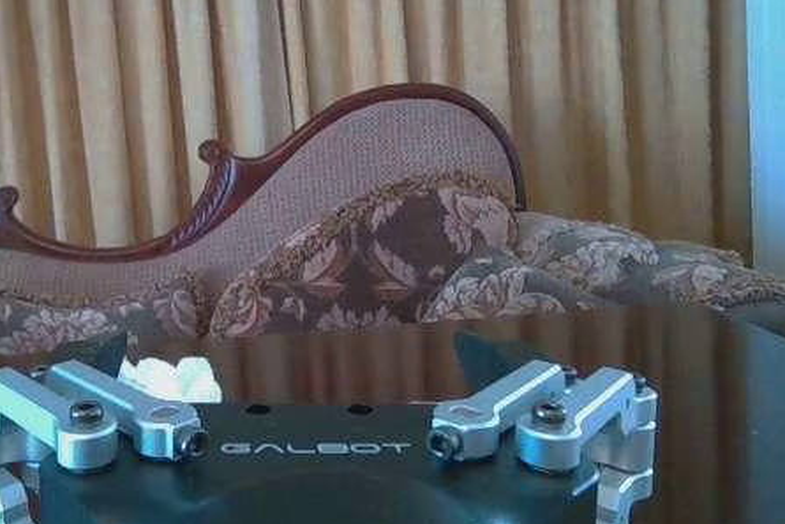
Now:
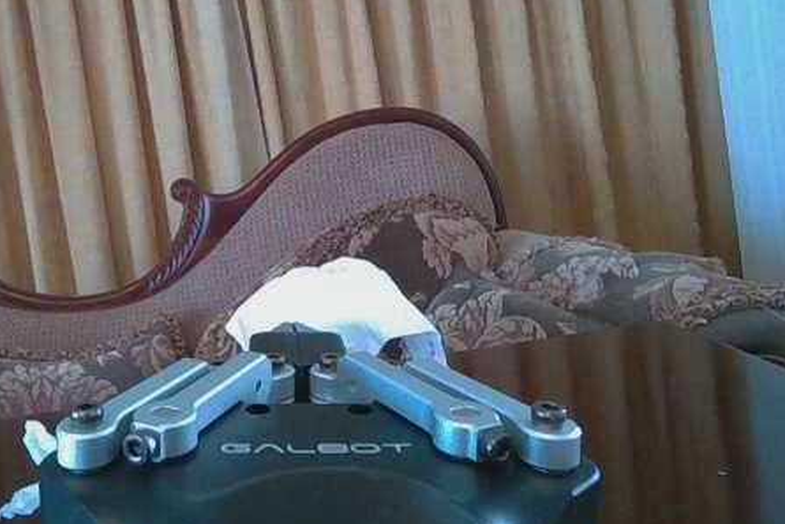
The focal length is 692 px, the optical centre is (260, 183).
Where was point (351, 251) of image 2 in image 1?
[375, 221]
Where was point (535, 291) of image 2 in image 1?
[553, 272]
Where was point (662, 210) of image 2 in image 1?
[677, 203]
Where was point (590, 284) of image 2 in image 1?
[609, 268]
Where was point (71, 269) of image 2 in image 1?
[94, 221]
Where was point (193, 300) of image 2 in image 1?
[214, 259]
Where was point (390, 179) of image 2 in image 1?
[416, 153]
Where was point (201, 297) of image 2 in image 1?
[223, 256]
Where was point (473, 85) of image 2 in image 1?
[501, 66]
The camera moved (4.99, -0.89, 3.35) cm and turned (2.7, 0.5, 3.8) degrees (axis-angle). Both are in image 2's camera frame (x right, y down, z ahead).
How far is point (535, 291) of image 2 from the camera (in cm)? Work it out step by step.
Same point in image 1: (553, 272)
Lens distortion: small
Without the rotation = (553, 272) rotated by (-2.7, -0.5, -3.8) degrees = (554, 285)
Shift in x = 554 − 535 = 19 px
Pixels from centre = 554 − 260 = 294 px
Depth = (focal length × move right − pixels from centre × move ahead) / shift = (692 × 4.99 − 294 × 3.35) / 19 = (3453.08 − 984.9) / 19 = 2468.18 / 19 = 129.9 cm
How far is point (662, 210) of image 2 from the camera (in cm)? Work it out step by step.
Same point in image 1: (677, 203)
Lens distortion: small
Without the rotation = (677, 203) rotated by (-2.7, -0.5, -3.8) degrees = (671, 208)
Shift in x = 671 − 662 = 9 px, too small to triangulate
Depth ≈ 234.1 cm
